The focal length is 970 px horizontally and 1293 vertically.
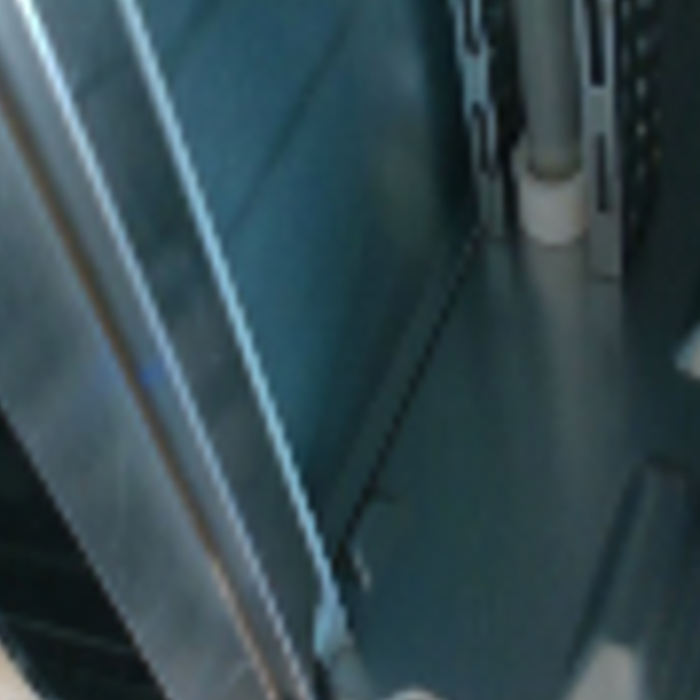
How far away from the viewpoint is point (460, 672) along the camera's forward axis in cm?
16.0

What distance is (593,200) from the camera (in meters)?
0.18

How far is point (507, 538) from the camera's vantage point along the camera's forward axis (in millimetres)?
168

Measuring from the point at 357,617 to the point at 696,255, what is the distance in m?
0.08

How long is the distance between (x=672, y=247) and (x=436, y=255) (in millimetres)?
44

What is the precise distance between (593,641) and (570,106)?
0.236ft

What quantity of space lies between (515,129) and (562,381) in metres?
0.04

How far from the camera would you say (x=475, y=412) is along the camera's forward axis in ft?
0.59

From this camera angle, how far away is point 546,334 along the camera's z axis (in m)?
0.18

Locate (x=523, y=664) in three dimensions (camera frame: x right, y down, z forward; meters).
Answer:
(0.028, 0.038, 0.157)

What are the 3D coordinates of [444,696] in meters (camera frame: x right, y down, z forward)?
(0.015, 0.042, 0.159)

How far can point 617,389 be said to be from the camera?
0.18m

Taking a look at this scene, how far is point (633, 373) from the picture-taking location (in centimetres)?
17.6

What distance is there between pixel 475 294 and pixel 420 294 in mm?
11

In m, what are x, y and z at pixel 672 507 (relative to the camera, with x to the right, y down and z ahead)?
(0.053, 0.019, 0.163)

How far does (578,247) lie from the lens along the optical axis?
0.19 meters

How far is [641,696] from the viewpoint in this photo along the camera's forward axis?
0.495 ft

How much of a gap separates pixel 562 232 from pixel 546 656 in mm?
65
